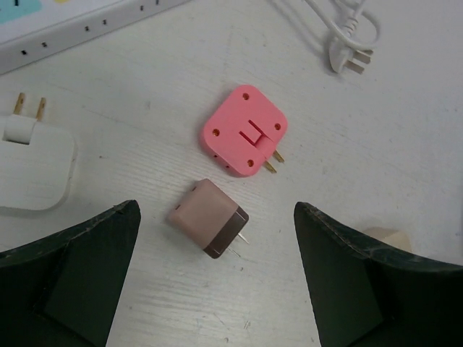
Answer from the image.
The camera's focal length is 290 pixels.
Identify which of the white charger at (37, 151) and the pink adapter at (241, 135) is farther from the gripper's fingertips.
white charger
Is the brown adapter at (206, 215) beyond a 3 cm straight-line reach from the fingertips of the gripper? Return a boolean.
True
